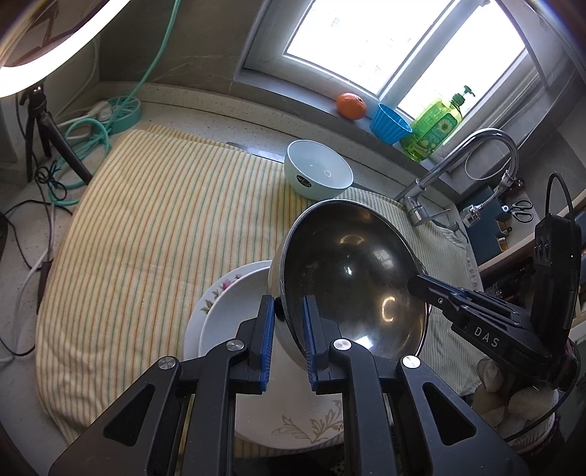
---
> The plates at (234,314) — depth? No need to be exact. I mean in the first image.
approx. 19 centimetres
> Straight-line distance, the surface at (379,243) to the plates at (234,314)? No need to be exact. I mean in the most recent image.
approx. 15 centimetres
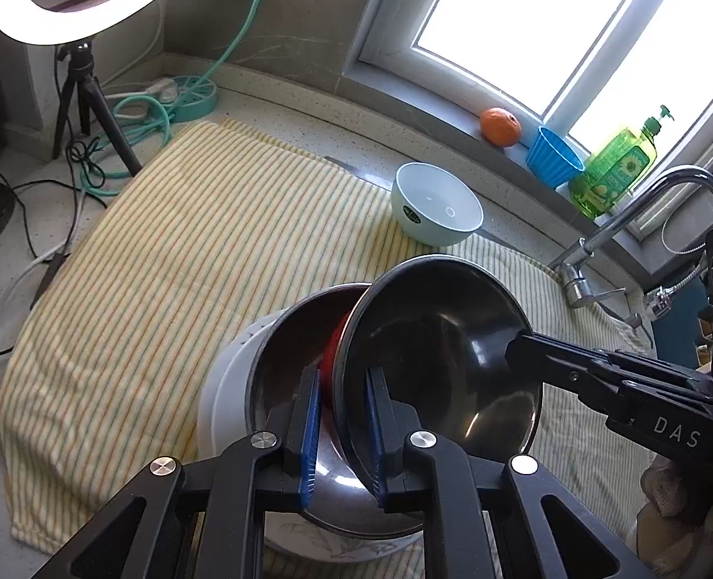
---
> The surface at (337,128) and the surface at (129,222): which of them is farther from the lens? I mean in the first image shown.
the surface at (337,128)
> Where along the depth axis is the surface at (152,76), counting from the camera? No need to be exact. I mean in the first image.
approx. 32 centimetres
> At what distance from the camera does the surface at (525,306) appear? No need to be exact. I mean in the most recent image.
approx. 39 centimetres
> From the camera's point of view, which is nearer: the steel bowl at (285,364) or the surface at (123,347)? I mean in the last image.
the steel bowl at (285,364)
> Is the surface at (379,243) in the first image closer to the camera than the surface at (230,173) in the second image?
yes
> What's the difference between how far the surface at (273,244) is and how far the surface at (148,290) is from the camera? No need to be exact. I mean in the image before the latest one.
approx. 8 centimetres
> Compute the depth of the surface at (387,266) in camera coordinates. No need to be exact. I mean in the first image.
approx. 19 centimetres
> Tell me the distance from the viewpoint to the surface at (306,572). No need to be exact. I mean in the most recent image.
approx. 18 centimetres
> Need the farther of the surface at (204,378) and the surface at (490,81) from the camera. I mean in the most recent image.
the surface at (490,81)
